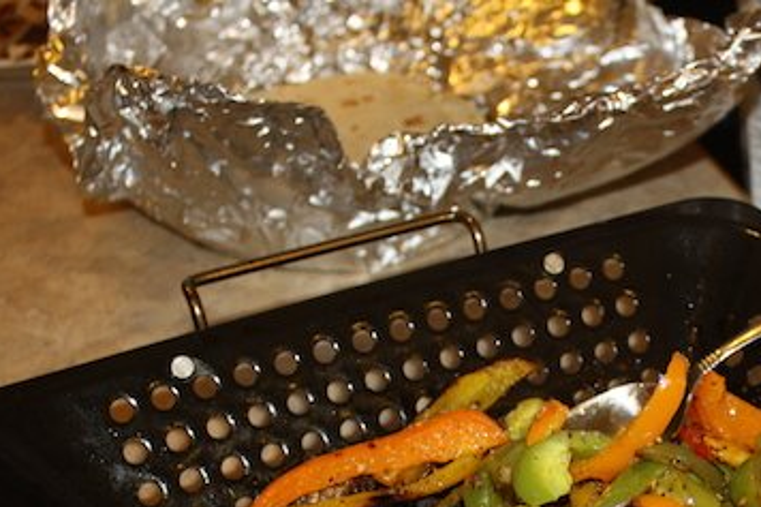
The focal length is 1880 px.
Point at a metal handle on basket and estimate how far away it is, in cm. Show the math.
Pixel: (325, 249)
Edge pixels: (182, 292), (471, 214)
Size in the image = √((471 − 182)² + (292 − 214)²) = 299 px
True size ≈ 9.5 cm
Depth = focal length × true size / size in the image = 1880 × 9.5 / 299 = 59.7 cm
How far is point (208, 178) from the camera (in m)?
0.69
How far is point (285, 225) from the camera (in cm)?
71.2
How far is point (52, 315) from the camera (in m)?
0.71
